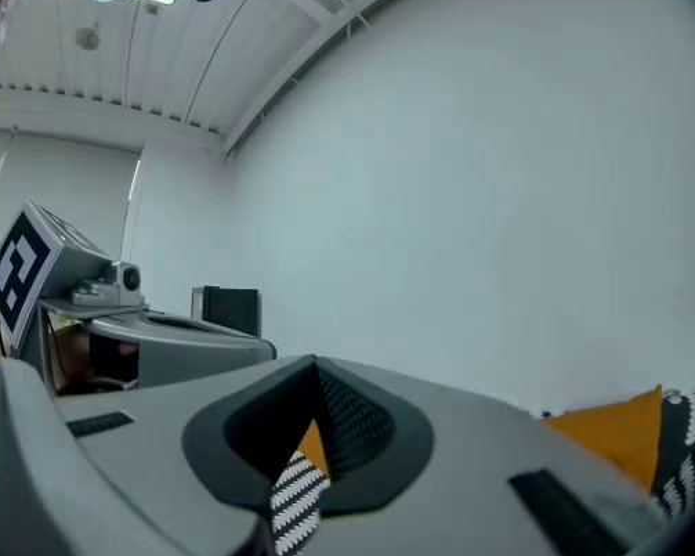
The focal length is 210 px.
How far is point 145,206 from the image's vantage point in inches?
54.49

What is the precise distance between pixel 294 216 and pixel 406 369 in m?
0.998

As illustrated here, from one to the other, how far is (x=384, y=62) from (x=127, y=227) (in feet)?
7.953

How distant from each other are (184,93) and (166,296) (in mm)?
1983

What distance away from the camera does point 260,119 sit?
1.594m

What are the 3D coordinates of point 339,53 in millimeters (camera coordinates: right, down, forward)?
(-6, -1525, 954)

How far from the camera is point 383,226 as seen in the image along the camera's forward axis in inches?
33.14

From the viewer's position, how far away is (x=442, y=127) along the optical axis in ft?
2.157

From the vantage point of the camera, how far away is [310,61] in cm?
111.0

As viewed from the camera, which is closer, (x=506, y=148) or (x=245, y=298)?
(x=506, y=148)

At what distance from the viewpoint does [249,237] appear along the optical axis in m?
1.553

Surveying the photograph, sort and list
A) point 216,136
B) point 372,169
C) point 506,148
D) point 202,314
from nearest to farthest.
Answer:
point 506,148
point 372,169
point 202,314
point 216,136

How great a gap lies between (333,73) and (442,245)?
1.317m

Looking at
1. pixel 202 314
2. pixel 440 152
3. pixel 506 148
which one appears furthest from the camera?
pixel 202 314

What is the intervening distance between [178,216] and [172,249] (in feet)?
1.148

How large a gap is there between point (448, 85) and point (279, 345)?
1.614 meters

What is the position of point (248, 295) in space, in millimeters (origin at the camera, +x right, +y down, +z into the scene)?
(-679, 133, 1346)

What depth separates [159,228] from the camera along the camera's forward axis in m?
1.502

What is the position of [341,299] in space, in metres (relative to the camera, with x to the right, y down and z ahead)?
(-0.025, 0.100, 0.973)

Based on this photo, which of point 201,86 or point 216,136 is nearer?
point 201,86

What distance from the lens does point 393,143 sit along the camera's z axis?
31.21 inches

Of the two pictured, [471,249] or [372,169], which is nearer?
[471,249]

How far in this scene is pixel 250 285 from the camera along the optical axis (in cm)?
150.7
